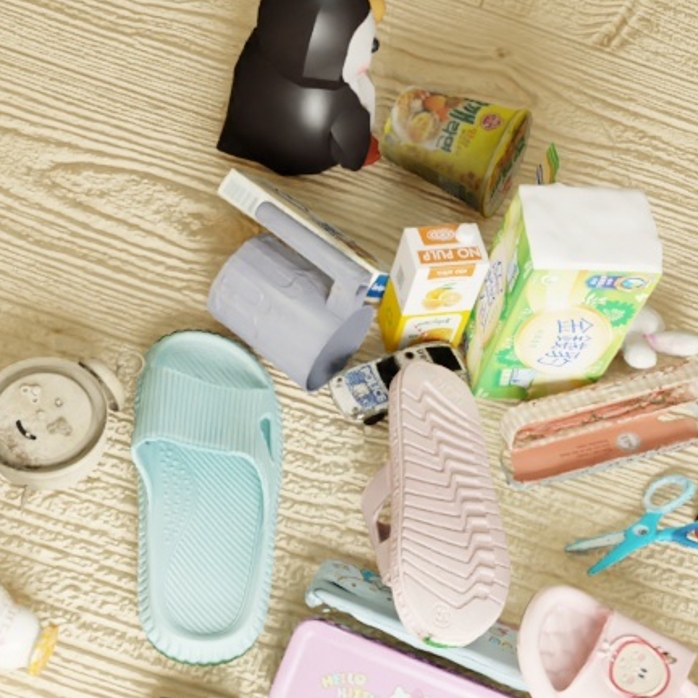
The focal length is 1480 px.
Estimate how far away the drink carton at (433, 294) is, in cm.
116.2
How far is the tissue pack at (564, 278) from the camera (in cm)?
115.2
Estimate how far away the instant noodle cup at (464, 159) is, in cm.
128.0
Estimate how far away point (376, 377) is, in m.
1.139
